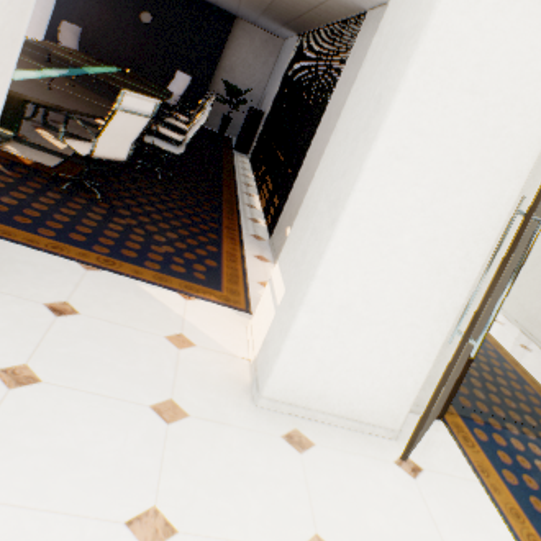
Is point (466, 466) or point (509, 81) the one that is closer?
point (509, 81)

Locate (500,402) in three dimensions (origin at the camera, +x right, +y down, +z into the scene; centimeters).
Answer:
(214, 121, 471)

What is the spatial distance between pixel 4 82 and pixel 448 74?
8.71 ft

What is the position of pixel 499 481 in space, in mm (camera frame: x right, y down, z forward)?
(1560, 1411, 3501)

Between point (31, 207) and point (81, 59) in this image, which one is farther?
point (81, 59)

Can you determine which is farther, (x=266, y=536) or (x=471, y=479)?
(x=471, y=479)

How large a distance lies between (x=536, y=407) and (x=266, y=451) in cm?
328

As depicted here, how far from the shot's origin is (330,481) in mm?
2933

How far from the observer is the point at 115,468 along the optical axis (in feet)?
8.29

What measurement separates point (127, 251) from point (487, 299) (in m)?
3.04

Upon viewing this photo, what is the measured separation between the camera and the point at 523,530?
3.11m

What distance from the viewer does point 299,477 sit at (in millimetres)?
2873

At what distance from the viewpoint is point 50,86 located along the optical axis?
6.18 meters

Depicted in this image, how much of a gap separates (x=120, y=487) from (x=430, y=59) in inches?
99.2

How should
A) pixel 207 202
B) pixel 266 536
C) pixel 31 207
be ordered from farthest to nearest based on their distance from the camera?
pixel 207 202
pixel 31 207
pixel 266 536

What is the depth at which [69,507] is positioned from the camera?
2.28 m

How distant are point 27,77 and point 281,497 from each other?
5394mm

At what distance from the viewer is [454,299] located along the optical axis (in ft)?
10.5

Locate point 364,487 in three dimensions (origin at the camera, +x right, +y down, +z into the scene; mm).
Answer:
(544, 1185, 2981)

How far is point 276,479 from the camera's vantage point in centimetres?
280

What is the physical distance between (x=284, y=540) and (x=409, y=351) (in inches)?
52.8

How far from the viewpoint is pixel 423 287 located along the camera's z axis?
3145 mm

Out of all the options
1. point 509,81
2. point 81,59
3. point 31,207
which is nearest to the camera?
point 509,81
